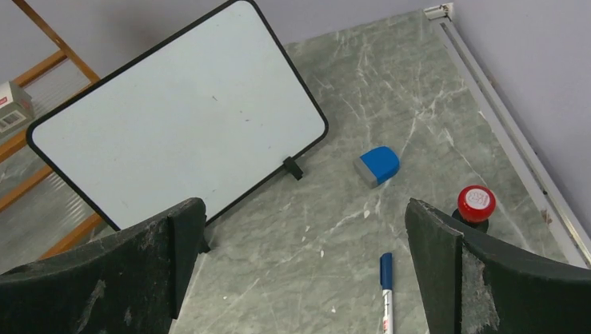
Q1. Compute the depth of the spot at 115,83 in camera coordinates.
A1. 0.40 metres

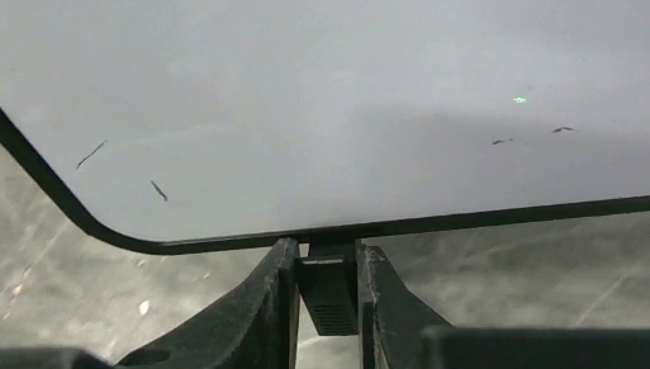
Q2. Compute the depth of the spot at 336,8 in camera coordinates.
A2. 0.09 metres

